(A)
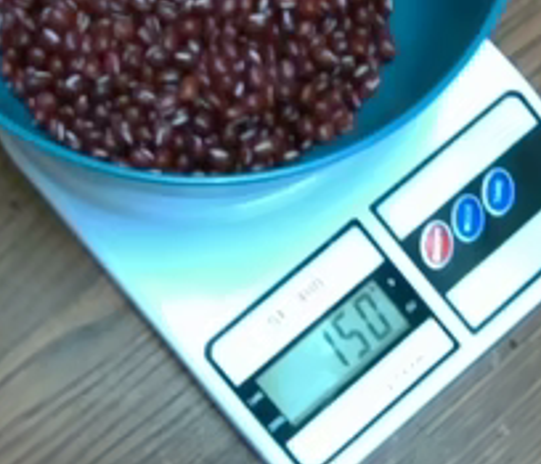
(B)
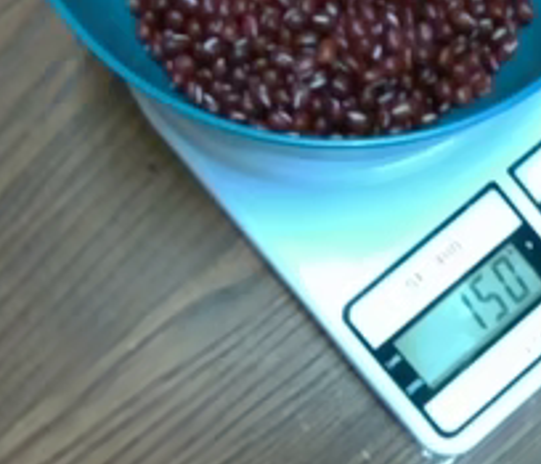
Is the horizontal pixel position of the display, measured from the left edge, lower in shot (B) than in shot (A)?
No
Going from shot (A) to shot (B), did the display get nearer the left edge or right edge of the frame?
Right edge
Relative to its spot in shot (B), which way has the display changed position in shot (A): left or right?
Left
